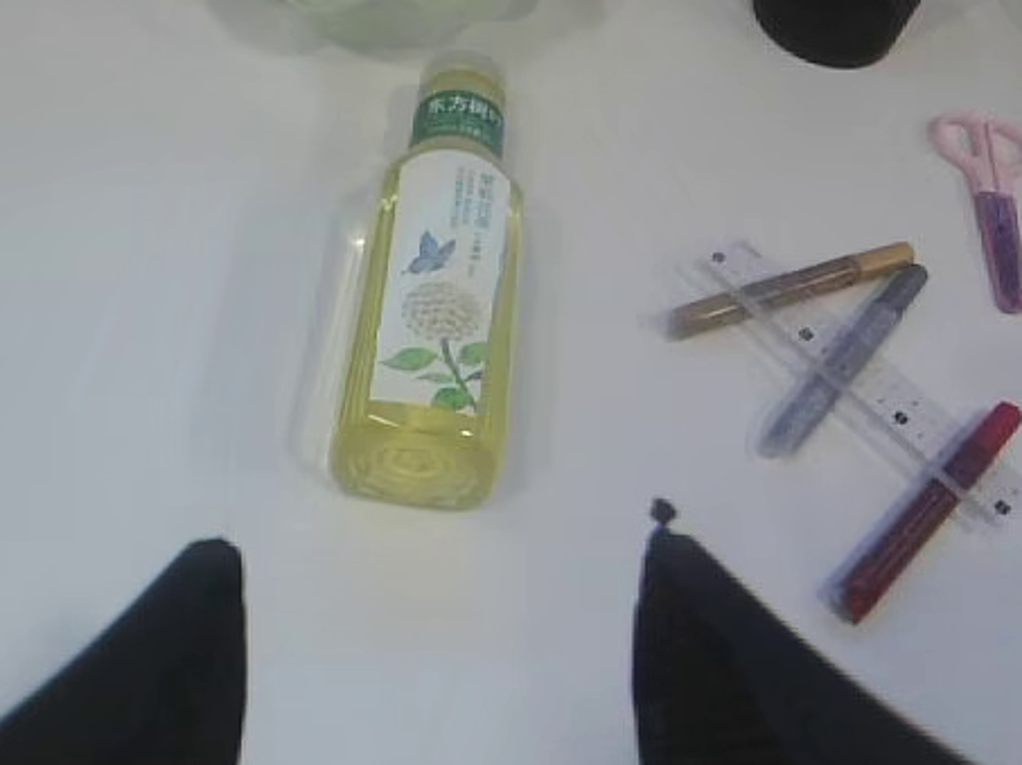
Width across the bottle near (427,384), please. Answer in inches. Answer in JSON.
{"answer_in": 2.3}
How far is the bottle near (427,384) from me, looking through this camera? Answer in inches. Answer in JSON.
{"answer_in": 14.8}
How far is the bottle near (427,384) from the ruler near (899,418)? Answer in inches. Answer in JSON.
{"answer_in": 8.3}
